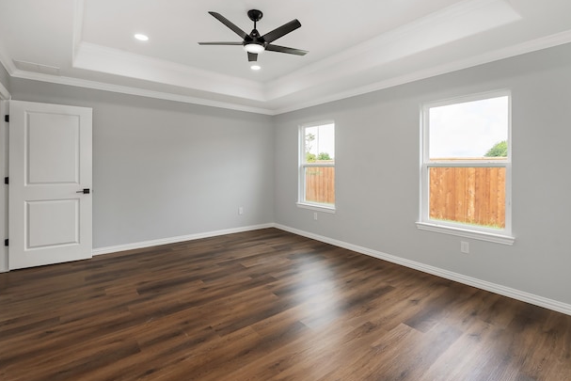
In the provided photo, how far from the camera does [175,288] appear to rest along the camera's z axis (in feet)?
10.1

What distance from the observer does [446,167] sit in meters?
3.53

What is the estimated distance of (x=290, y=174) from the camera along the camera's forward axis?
5.82m

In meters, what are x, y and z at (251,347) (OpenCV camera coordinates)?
(-0.25, 1.14, 2.08)

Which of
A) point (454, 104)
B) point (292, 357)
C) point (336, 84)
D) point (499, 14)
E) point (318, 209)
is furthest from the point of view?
point (318, 209)

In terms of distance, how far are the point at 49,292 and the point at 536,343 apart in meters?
4.40

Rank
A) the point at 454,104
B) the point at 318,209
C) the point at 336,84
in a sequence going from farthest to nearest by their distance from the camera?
the point at 318,209
the point at 336,84
the point at 454,104

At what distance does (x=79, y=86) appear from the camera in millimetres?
3953

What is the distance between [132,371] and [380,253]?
3333mm

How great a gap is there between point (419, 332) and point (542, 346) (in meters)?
0.84

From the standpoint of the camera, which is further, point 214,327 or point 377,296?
point 377,296

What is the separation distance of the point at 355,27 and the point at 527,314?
128 inches

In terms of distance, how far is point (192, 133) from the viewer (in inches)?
197

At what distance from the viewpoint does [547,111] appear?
2.73m

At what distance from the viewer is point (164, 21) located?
116 inches

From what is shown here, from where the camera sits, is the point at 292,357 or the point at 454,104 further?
the point at 454,104

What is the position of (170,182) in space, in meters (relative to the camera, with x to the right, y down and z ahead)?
(-1.95, -0.13, 4.81)

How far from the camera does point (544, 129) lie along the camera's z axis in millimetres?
2746

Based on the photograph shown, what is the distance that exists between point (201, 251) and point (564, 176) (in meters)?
4.35

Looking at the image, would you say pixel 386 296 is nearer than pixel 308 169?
Yes

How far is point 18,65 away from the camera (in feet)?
11.0

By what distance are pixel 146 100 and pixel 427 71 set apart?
13.4 feet

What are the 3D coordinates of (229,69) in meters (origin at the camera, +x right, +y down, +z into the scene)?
(-0.87, -1.86, 4.34)
